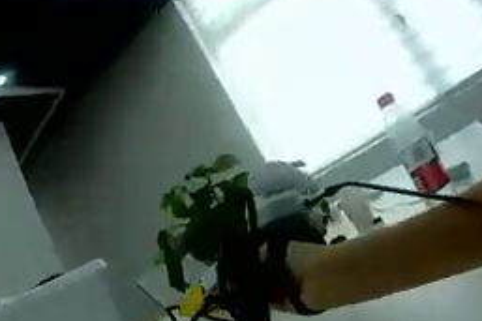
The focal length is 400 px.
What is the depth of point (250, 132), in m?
2.72
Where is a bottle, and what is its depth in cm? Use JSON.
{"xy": [417, 149], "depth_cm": 63.3}
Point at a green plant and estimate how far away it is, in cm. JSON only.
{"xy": [195, 203], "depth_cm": 92.3}
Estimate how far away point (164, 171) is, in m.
3.14
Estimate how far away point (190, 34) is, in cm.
282.8
